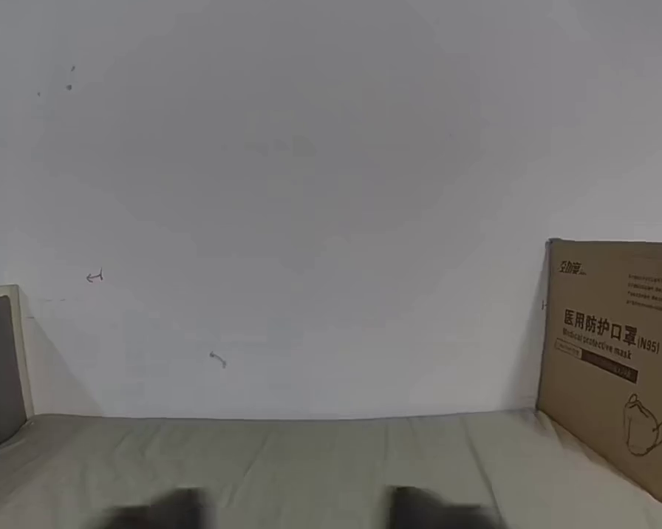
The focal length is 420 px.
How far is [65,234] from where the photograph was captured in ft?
3.238

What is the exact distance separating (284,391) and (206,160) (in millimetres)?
633

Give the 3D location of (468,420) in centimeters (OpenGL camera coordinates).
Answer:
(37.7, -40.8, -103.9)

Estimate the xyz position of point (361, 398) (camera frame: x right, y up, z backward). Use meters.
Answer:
(0.086, -0.357, -1.085)

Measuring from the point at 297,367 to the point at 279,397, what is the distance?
9.6 centimetres

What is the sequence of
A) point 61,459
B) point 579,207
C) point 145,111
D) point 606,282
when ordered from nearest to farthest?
point 61,459 → point 606,282 → point 145,111 → point 579,207

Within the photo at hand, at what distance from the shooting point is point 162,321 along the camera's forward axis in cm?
102.5

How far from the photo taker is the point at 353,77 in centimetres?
105.4

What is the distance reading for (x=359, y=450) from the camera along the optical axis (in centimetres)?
87.2

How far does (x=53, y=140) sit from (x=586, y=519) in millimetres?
1511

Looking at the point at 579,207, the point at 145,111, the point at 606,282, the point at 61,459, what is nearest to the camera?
the point at 61,459

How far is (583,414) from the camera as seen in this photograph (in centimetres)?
90.8

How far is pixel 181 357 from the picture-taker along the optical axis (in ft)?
3.385

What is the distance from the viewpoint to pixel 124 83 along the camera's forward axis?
3.249ft

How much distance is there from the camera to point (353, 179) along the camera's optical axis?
1.067 meters

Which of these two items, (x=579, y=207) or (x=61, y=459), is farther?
(x=579, y=207)

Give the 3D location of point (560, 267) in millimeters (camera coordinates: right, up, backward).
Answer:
(643, 7, -1078)

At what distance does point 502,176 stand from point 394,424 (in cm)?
73.2

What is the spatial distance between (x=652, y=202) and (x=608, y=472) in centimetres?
93.2

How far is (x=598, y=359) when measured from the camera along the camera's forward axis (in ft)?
2.896

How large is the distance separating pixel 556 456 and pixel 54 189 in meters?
1.439

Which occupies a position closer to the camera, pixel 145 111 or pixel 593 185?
pixel 145 111

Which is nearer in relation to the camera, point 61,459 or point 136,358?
point 61,459
